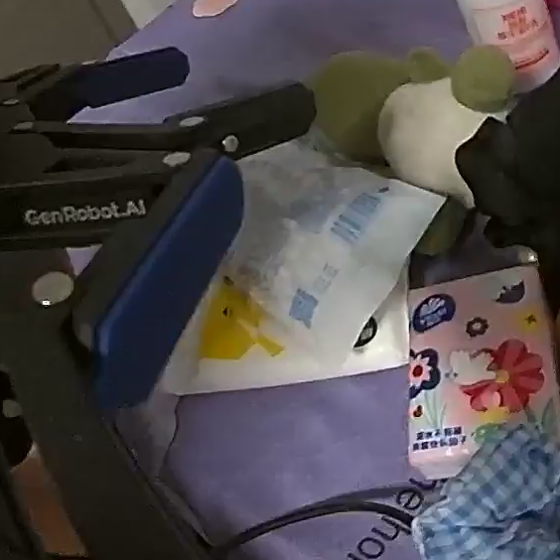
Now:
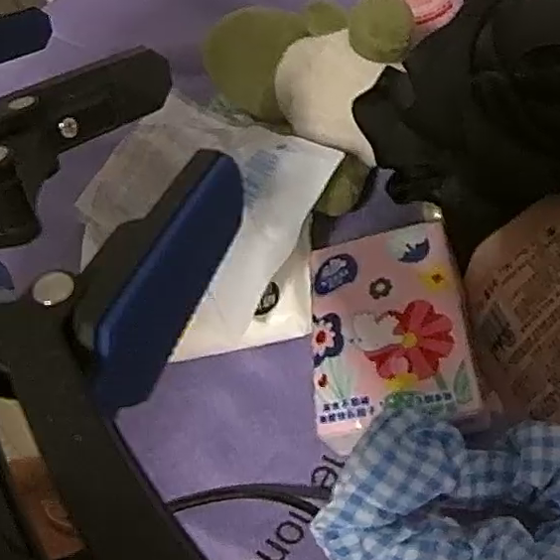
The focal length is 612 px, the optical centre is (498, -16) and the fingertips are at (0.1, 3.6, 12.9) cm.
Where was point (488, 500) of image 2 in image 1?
out of view
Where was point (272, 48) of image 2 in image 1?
[375, 92]
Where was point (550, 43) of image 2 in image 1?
out of view
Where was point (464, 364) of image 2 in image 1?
[552, 400]
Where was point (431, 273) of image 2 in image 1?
[525, 315]
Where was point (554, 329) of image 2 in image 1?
out of view
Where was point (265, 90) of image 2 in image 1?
[368, 133]
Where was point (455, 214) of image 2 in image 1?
[550, 260]
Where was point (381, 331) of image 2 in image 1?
[476, 367]
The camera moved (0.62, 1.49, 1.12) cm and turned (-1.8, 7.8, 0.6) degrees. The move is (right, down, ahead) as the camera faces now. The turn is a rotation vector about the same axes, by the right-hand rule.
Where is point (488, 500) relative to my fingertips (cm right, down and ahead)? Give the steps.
In image 1: out of view, so can't triangulate
Estimated depth ≈ 10.8 cm
Right of the camera ≈ -0.2 cm
Down from the camera ≈ 12.4 cm
From the fingertips = (right, down, depth) - fingertips = (-0.2, 12.4, 10.8) - (0.1, 3.6, 12.9) = (-0.3, 8.8, -2.1) cm
Between the fingers? no
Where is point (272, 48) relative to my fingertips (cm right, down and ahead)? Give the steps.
In image 1: (375, 92)
Lens distortion: large, but it has little effect on this depth
Corrected for the turn = (375, 92) rotated by (1.8, -7.8, -0.6) degrees = (287, 78)
Parallax in y = 78 - 48 = 30 px
Pixels from centre = 78 - (-16) = 94 px
Depth = (focal length * move down - pixels from centre * move ahead) / parallax = (612 * 1.49 - 94 * 1.12) / 30 = (911.88 - 105.28) / 30 = 806.6 / 30 = 26.9 cm
Right of the camera ≈ -10.5 cm
Down from the camera ≈ 2.9 cm
From the fingertips = (right, down, depth) - fingertips = (-10.5, 2.9, 26.9) - (0.1, 3.6, 12.9) = (-10.6, -0.7, 14.0) cm
Between the fingers? no
